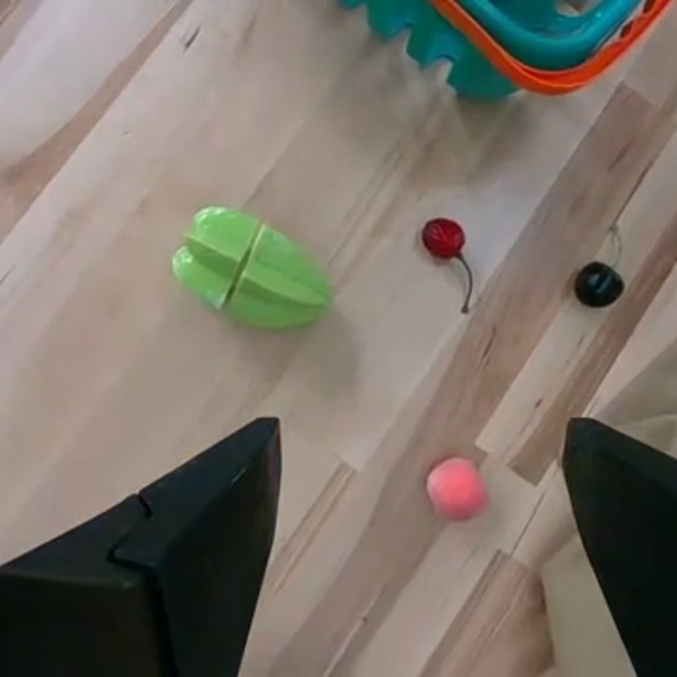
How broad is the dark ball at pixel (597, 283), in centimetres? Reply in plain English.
The estimated width of the dark ball at pixel (597, 283) is 2.6 centimetres.
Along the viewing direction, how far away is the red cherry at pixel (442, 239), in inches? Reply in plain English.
Seen from the camera, the red cherry at pixel (442, 239) lies at a depth of 13.1 inches.
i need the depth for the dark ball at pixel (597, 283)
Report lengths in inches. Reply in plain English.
The dark ball at pixel (597, 283) has a depth from the camera of 13.4 inches.
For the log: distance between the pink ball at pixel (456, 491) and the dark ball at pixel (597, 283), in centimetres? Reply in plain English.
distance from the pink ball at pixel (456, 491) to the dark ball at pixel (597, 283) is roughly 14.0 centimetres
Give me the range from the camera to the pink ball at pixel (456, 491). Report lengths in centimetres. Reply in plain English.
The camera sees the pink ball at pixel (456, 491) at a depth of 31.6 centimetres.
